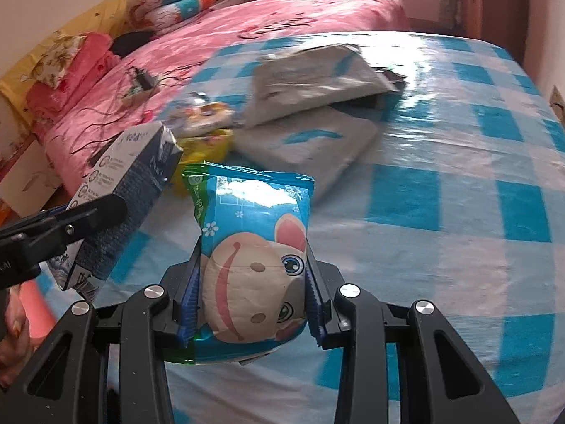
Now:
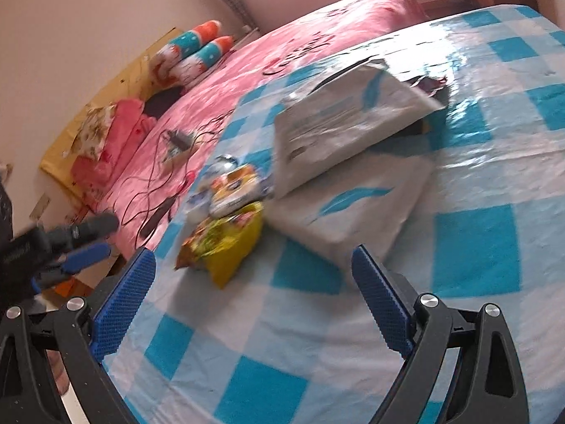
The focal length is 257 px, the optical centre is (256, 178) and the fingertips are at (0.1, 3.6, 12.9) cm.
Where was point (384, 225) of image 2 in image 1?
[333, 161]
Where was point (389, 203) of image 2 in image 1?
[339, 146]
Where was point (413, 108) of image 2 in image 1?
[372, 83]
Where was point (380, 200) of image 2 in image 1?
[333, 141]
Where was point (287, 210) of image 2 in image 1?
[253, 138]
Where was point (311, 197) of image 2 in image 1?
[275, 131]
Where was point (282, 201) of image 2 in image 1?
[249, 131]
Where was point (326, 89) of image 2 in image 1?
[304, 55]
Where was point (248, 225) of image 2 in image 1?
[217, 145]
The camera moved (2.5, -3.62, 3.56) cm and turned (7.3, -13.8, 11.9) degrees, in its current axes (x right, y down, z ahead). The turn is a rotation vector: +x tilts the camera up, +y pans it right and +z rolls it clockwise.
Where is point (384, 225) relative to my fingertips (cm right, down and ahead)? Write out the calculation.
Same point in image 1: (333, 161)
Lens distortion: too large to triangulate
Depth: about 13.7 cm
Right of the camera: about 7.6 cm
Down from the camera: about 2.8 cm
From the fingertips = (right, down, depth) - fingertips = (7.6, 2.8, 13.7) - (0.1, 3.6, 12.9) = (7.5, -0.8, 0.8) cm
Would closing now pinch that exact spot? no
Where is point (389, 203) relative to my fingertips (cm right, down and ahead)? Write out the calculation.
Same point in image 1: (339, 146)
Lens distortion: too large to triangulate
Depth: about 14.1 cm
Right of the camera: about 8.1 cm
Down from the camera: about 1.5 cm
From the fingertips = (right, down, depth) - fingertips = (8.1, 1.5, 14.1) - (0.1, 3.6, 12.9) = (8.0, -2.1, 1.2) cm
Would closing now pinch that exact spot? no
